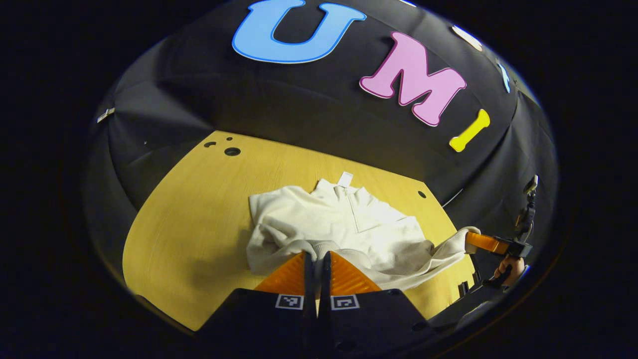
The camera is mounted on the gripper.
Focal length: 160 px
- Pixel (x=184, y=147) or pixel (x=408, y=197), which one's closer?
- pixel (x=184, y=147)
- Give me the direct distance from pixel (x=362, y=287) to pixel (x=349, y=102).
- about 47.5 cm
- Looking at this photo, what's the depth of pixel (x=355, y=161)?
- about 64.9 cm
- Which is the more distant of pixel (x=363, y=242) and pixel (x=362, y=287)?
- pixel (x=363, y=242)
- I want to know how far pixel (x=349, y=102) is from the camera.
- about 40.2 cm
